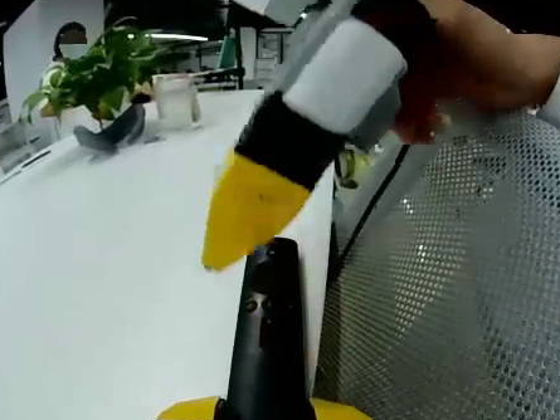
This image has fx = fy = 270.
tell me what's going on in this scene it looks like an indoor workspace with a white table, with a leafy plant and a clear container toward the back. a hand reaches in from the upper right with a yellow-tipped object, and there's a grey mesh surface on the right. a long black object points up from the bottom, between the yellow gripper tips.
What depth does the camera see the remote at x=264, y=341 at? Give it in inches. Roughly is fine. approximately 4 inches
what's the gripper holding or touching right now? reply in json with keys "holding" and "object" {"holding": true, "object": "long black object that looks like a remote"}
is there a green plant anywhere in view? yes, there's a leafy green plant in view.
